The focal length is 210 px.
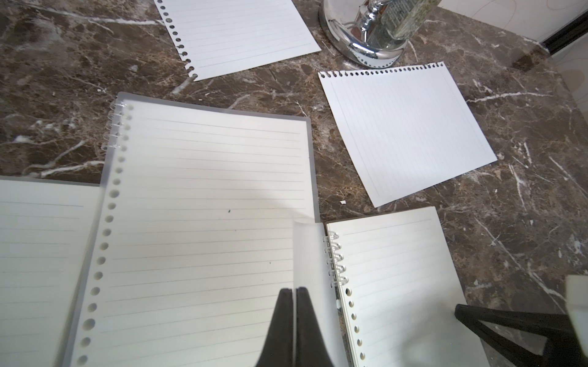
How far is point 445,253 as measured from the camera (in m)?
0.24

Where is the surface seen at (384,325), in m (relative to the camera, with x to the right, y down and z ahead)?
(0.088, 0.126, 0.194)

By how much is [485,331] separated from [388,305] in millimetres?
93

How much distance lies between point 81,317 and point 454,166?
41.5 centimetres

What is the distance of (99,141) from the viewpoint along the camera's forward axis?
0.599ft

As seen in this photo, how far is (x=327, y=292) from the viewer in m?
0.19

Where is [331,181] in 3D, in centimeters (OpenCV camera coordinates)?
(4.4, -0.1, 23.1)

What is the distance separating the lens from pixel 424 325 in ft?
0.67

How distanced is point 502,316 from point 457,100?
29.7 centimetres

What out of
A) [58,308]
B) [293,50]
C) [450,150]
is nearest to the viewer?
[58,308]

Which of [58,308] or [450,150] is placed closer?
[58,308]

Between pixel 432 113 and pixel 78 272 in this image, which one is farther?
pixel 432 113

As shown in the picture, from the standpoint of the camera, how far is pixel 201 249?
0.566 feet

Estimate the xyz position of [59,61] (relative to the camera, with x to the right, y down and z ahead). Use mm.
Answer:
(-218, -106, 193)

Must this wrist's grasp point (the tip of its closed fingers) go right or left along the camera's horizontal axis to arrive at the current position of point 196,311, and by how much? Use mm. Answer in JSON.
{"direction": "left", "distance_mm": 74}

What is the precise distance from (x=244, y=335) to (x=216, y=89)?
22.4 cm

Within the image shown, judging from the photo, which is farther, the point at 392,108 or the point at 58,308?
the point at 392,108

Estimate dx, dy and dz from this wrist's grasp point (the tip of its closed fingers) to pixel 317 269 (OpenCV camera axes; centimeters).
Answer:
(2.4, 2.6, 9.8)

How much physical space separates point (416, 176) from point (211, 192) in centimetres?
24.6

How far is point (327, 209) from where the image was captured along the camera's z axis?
219 mm

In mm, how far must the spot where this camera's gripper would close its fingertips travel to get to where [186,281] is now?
110

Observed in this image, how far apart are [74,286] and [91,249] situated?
0.95 inches

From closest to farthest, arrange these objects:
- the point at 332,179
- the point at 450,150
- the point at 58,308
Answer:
1. the point at 58,308
2. the point at 332,179
3. the point at 450,150

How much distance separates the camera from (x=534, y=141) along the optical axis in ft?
1.18

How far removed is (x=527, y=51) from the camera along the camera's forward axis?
18.18 inches

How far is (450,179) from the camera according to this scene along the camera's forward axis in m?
0.28

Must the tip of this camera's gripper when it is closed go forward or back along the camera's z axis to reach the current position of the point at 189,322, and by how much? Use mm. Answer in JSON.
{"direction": "forward", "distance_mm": 61}
